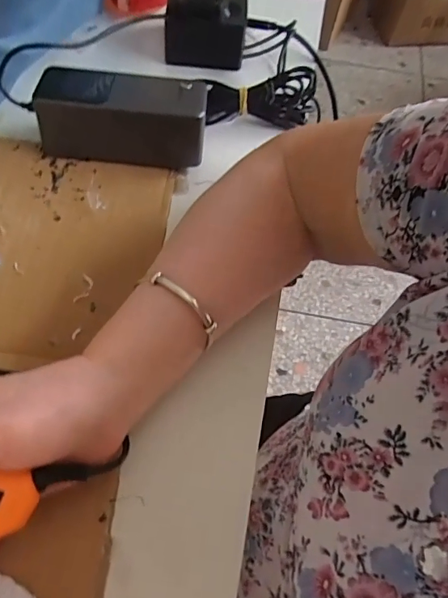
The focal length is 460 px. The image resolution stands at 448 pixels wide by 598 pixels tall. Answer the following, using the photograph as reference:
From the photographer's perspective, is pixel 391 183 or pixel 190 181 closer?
pixel 391 183

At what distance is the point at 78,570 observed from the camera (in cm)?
23.2

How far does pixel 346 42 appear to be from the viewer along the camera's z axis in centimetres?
200.3

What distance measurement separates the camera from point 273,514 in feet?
1.03

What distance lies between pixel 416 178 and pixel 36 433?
21.9 centimetres

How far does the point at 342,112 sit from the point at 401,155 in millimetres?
1650

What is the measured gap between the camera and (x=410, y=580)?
192 mm

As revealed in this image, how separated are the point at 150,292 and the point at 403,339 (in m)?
0.14

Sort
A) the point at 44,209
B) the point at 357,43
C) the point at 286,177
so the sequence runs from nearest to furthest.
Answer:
the point at 286,177
the point at 44,209
the point at 357,43

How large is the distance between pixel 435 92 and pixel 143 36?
5.733 feet

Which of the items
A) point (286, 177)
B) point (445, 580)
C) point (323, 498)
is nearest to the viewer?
point (445, 580)

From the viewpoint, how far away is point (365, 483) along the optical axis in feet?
0.73

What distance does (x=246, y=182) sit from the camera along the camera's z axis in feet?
0.95

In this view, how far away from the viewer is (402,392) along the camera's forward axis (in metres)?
0.22

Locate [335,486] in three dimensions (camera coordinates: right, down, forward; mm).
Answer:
(56, 95, 230)

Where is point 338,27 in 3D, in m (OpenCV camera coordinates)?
(0.456, -1.082, 1.907)

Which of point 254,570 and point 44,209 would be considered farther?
point 44,209

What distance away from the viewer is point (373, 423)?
0.22 m

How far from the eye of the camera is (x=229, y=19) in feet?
1.44

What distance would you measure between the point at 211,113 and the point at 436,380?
311 mm

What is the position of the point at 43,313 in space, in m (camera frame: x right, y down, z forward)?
(-0.123, 0.010, 0.308)

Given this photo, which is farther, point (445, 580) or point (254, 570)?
point (254, 570)

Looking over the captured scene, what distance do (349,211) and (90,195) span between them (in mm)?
198
